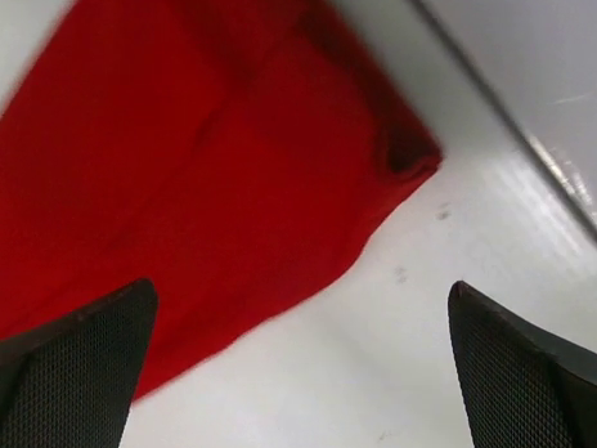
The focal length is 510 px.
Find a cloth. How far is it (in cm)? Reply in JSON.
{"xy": [203, 138], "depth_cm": 25.2}
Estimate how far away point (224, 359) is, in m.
0.324
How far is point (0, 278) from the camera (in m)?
0.347
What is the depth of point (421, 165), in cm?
21.7
